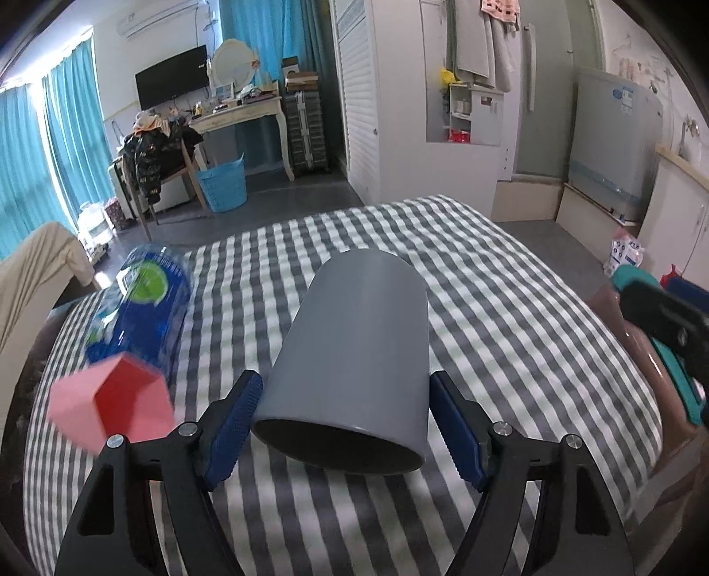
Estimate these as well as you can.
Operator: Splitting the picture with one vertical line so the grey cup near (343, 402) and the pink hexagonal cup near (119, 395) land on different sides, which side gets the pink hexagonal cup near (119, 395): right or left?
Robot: left
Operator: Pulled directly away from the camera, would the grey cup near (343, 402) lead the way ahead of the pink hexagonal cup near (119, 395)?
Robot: no
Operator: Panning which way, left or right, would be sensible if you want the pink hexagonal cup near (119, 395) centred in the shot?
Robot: left
